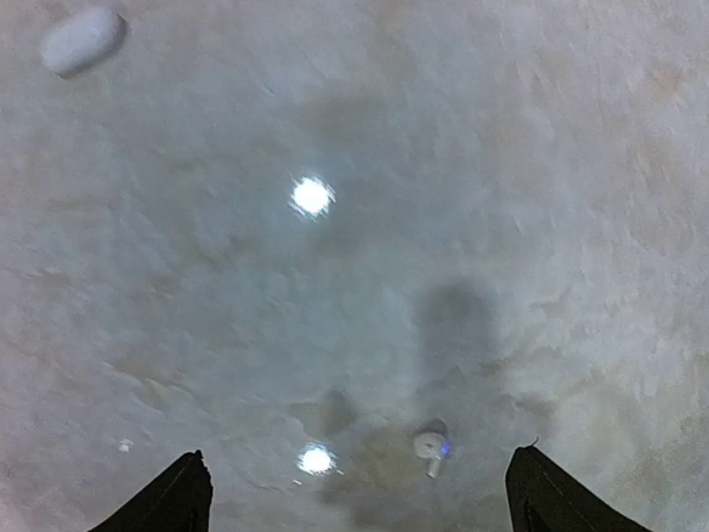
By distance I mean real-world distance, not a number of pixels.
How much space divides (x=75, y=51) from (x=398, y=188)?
23.9cm

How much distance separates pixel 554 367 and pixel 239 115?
0.779 feet

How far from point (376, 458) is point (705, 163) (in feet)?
0.983

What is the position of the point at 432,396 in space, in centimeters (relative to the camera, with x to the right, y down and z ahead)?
(4.4, 7.4, 22.5)

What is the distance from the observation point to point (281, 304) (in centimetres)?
22.7

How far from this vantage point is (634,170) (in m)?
0.216

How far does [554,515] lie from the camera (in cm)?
6.8

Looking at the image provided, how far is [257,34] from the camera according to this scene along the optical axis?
224 mm

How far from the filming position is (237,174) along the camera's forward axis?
22.7cm

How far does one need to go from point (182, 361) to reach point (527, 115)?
25.2 centimetres

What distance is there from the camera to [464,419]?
0.224m

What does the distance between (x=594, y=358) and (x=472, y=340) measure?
8.2cm

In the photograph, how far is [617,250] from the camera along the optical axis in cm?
21.8

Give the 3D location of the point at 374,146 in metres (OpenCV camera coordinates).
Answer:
(0.011, -0.066, 0.223)

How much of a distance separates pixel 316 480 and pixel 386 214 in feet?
0.537

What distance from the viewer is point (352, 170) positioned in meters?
0.224

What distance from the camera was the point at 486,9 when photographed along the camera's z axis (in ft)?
0.714

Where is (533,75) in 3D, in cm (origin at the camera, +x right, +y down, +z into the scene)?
(10.9, -11.5, 21.8)
